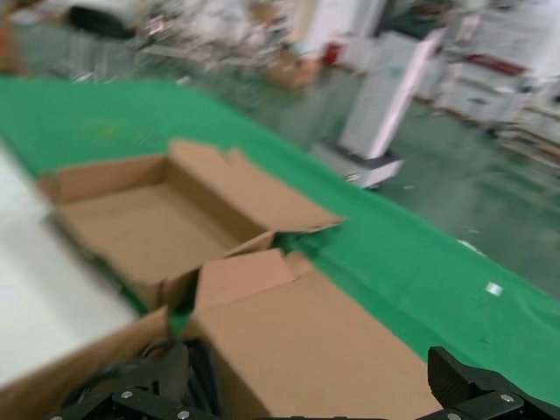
Query: What depth would a depth sensor at the camera report for the point at 277,38 in metres? Roughly is fine.
Result: Approximately 5.4 m.
Query: Is the point at 155,31 farther from the camera than the point at 38,345, or is it the other way around?
Result: The point at 155,31.
Query: Tell me if the point at 532,318 is nearer to the camera than 0.4 m.
Result: No.
